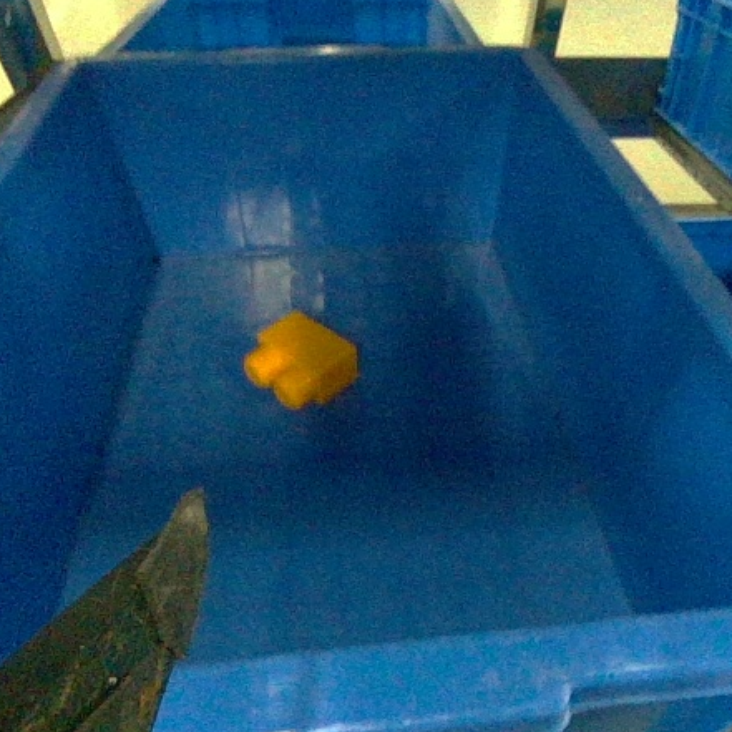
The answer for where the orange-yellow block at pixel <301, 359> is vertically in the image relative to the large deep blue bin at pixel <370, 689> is up.
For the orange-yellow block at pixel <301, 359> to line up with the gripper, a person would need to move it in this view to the right.
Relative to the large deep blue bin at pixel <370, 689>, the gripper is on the right.
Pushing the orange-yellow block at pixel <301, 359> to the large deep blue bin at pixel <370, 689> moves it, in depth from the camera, closer
